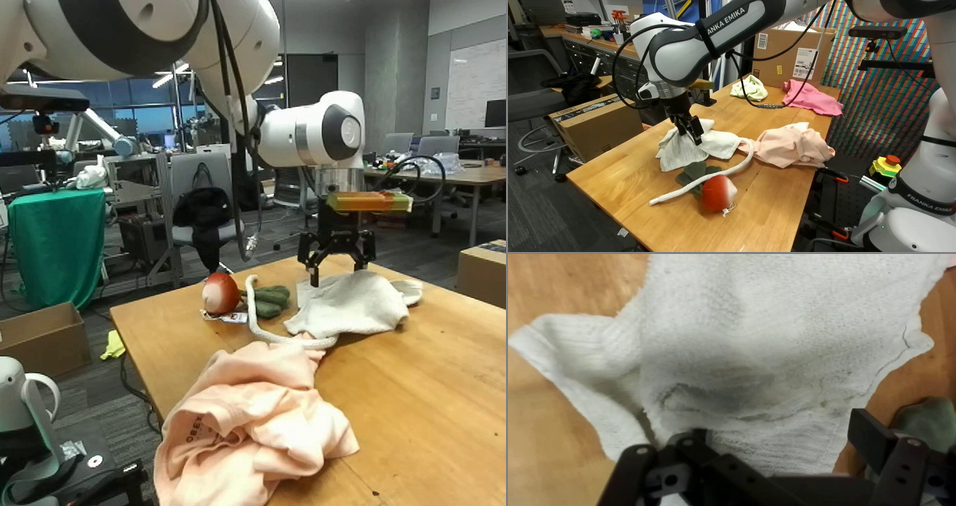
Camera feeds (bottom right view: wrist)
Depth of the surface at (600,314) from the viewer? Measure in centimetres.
17.5 cm.
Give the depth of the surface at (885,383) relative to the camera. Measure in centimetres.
21.4 cm.
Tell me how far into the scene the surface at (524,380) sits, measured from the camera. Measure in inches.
6.9 in.
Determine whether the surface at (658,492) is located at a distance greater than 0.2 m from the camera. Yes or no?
No.
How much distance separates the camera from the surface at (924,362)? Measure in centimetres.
21.5 cm.
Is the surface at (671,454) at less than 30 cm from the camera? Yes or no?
Yes.
